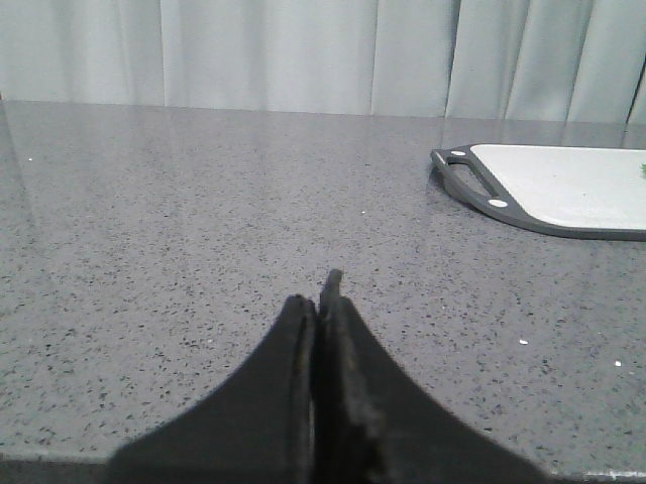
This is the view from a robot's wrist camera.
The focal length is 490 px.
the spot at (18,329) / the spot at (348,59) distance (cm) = 59.3
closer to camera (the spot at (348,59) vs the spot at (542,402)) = spot at (542,402)
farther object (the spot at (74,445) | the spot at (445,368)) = spot at (445,368)
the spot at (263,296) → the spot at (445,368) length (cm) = 10.8
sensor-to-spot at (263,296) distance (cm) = 28.6
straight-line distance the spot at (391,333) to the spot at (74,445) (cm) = 14.9
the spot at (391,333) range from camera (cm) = 25.8
